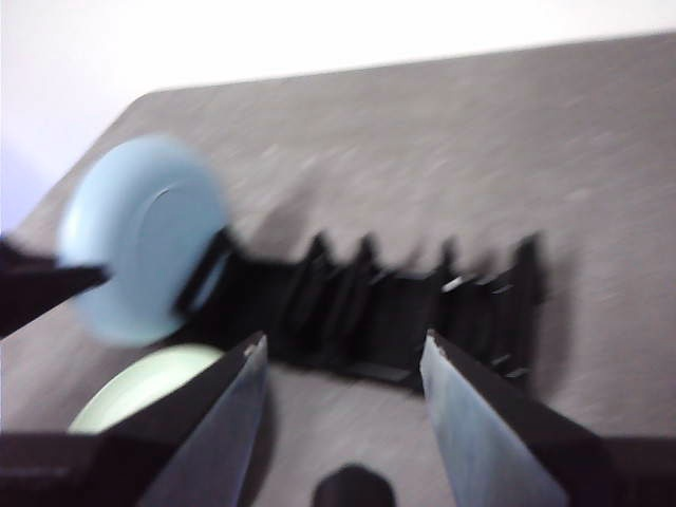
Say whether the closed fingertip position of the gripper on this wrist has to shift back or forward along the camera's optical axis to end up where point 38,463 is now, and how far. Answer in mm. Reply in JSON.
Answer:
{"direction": "back", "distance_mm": 81}

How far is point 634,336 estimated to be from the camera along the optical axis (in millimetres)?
363

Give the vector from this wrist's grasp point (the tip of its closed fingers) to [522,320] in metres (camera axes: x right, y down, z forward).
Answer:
(0.117, 0.020, 0.183)

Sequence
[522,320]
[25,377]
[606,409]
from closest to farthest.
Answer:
[522,320], [606,409], [25,377]

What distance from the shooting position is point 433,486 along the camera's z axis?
1.128 feet

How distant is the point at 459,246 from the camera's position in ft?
1.54

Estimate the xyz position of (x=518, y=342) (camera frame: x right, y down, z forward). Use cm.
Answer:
(11.1, 5.9, 30.8)

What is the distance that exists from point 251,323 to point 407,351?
16.7 centimetres

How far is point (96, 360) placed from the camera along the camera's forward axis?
54.0 centimetres

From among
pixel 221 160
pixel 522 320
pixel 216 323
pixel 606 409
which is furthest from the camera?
pixel 221 160

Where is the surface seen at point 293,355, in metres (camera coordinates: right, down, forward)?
(-0.048, 0.092, 0.424)

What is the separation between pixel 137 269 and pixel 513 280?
0.948ft

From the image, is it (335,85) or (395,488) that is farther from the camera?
(335,85)

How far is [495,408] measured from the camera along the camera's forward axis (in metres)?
0.09

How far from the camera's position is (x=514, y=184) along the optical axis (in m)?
0.50

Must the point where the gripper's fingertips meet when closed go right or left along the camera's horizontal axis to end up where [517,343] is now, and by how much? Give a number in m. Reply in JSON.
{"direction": "right", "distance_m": 0.110}

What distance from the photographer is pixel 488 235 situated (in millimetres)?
467

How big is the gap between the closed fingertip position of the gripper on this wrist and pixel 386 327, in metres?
0.29

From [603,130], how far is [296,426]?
42.9 cm

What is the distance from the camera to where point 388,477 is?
14.07 inches

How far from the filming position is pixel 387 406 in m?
0.39

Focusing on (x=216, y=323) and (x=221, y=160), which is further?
(x=221, y=160)

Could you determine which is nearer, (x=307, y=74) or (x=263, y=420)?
(x=263, y=420)

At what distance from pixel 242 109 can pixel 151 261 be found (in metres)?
0.48

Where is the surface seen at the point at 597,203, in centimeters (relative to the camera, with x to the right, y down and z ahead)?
(23.5, -4.6, 44.9)

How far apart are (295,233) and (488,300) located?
0.25m

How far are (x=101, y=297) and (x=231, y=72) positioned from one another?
2.047 feet
